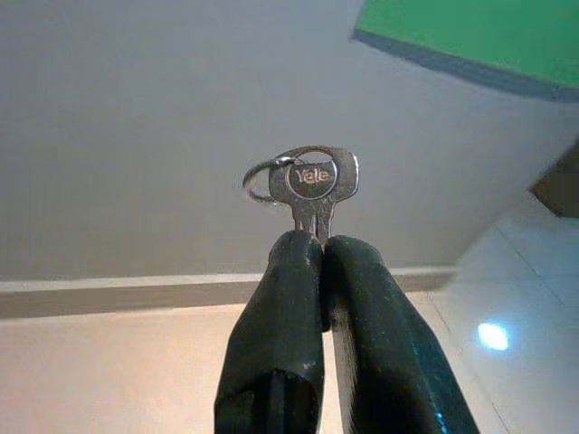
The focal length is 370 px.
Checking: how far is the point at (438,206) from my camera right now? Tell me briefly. The point at (438,206) appears at a camera distance of 86.3 centimeters.
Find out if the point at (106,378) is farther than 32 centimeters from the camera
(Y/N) Y
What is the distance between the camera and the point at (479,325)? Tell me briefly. The camera is separated from the point at (479,325) by 99.1 centimeters.
